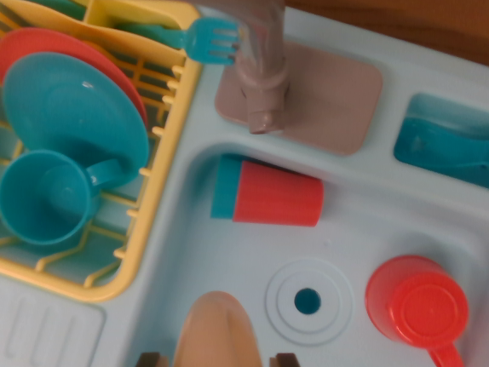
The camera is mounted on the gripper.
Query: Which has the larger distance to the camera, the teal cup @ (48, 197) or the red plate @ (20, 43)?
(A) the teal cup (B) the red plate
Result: A
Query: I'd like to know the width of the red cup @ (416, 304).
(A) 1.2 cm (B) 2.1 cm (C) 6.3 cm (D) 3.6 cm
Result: C
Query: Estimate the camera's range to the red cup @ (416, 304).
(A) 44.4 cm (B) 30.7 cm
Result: B
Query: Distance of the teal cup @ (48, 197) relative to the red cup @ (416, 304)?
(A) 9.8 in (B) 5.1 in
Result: A
